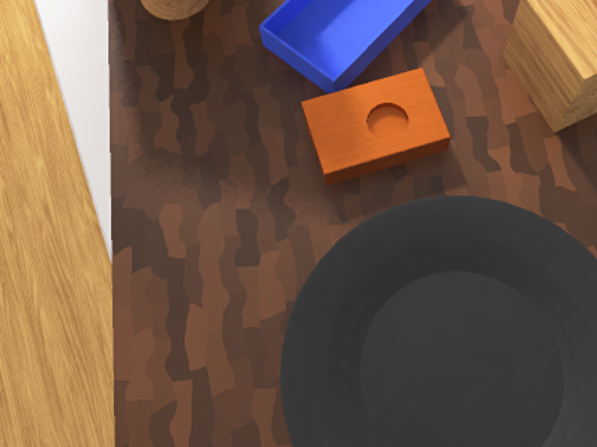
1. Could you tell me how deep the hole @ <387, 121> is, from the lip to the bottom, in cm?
0.5
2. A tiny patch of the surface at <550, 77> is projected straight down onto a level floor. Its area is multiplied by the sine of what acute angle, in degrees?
0
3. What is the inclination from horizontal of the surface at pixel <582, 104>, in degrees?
90
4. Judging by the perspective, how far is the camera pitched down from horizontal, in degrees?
70
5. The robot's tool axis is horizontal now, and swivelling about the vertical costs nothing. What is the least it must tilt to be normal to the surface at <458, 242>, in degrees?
72
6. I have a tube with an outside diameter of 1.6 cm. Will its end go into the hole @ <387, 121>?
yep
